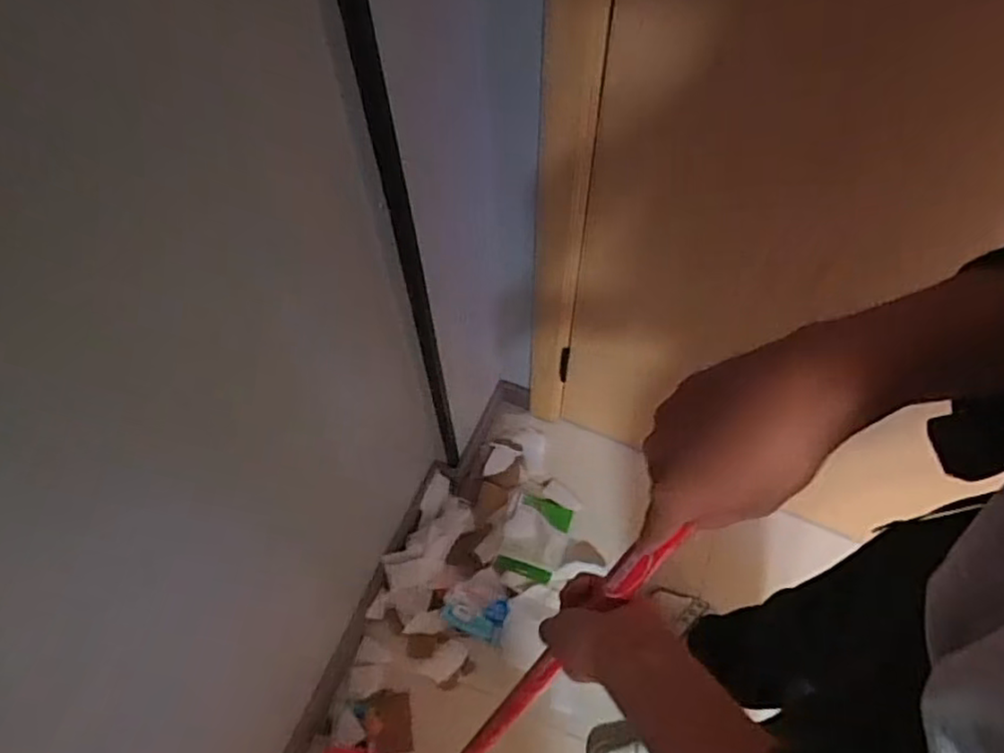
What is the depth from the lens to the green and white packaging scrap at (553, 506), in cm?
136.8
